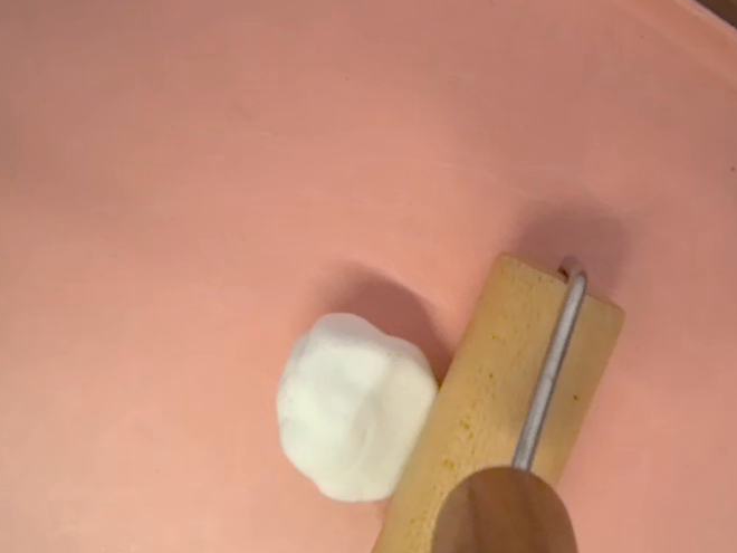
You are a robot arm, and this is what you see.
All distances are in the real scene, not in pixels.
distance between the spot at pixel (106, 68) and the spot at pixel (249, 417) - 11 centimeters
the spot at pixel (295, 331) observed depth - 24 centimeters
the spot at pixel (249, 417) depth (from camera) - 24 centimeters
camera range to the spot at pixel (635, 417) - 23 centimeters
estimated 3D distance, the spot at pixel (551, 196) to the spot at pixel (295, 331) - 9 centimeters
